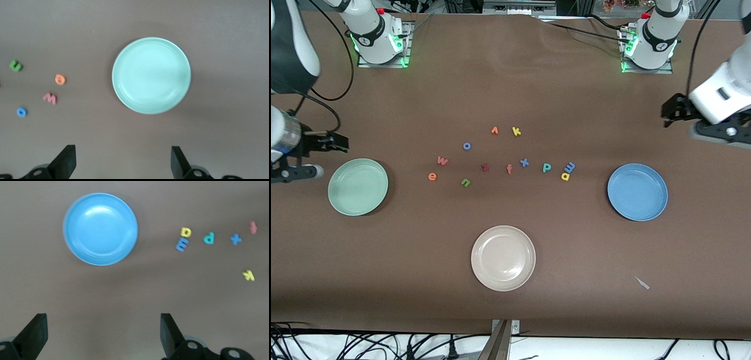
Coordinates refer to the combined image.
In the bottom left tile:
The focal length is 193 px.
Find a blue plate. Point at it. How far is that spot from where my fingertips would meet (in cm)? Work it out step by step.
Where the fingertips would meet: pixel (104, 317), depth ≈ 16.4 cm
Blue plate: pixel (100, 229), depth ≈ 53.6 cm
Forward = object depth - fingertip depth = 53.6 - 16.4 = 37.2 cm
Right of the fingertips ≈ -3.3 cm
Down from the fingertips ≈ -10.6 cm
Straight-line distance = √(forward² + right² + down²) = √(37.2² + (-3.3)² + (-10.6)²) = 38.8 cm
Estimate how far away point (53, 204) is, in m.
0.531
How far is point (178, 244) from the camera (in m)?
0.548
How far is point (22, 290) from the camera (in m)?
0.581
